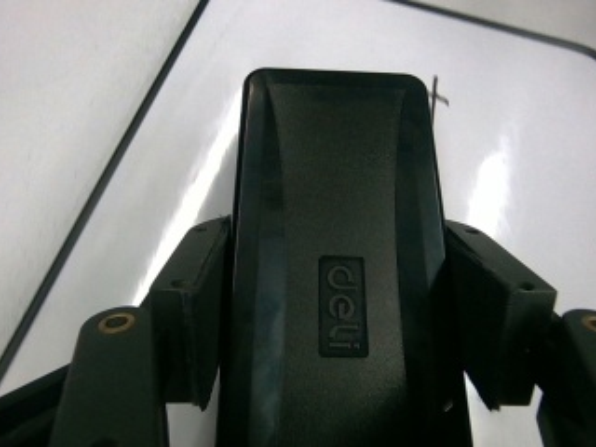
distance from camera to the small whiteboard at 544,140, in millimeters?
141 mm

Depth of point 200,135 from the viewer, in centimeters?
13.7 cm

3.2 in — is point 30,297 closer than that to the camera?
no

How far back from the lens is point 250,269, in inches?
3.1 in

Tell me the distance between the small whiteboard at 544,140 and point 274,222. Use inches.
4.4 in

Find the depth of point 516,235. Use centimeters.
12.7 cm

